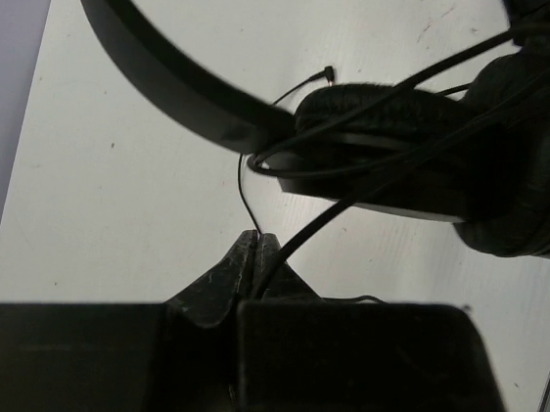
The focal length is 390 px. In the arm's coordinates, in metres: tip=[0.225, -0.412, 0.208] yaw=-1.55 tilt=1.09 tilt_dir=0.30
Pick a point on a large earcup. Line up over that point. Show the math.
Large earcup: pixel (547, 145)
Where the gripper would land: (377, 246)
Gap right in the picture ~ 0.095 m
Gap up in the picture ~ 0.024 m
Picture right, in the arm's axes = (cos(yaw), sin(yaw)) = (cos(-1.55), sin(-1.55)) = (0.021, -1.000)
Picture up, in the arm's axes = (-sin(yaw), cos(yaw)) = (1.000, 0.021)
Move = gap right * picture right + gap up * picture up = 0.095 * (0.021, -1.000) + 0.024 * (1.000, 0.021) = (0.026, -0.094) m
Target = tip + move = (0.225, -0.412) + (0.026, -0.094) = (0.251, -0.506) m
Distance to move = sqrt(0.026**2 + (-0.094)**2) = 0.098 m
Already lined up (within 0.02 m)? 0.098 >= 0.02, so no
